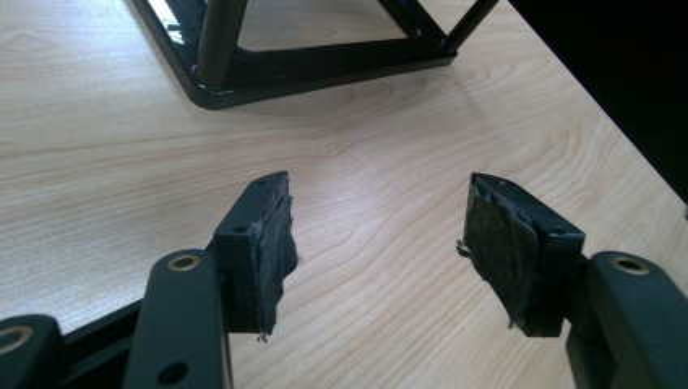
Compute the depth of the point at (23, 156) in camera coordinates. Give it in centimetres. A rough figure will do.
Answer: ~14cm
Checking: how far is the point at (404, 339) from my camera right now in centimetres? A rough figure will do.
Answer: ~18cm
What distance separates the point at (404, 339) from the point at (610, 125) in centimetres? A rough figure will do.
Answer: ~49cm
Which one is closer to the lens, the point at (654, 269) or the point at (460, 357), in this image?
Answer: the point at (654, 269)
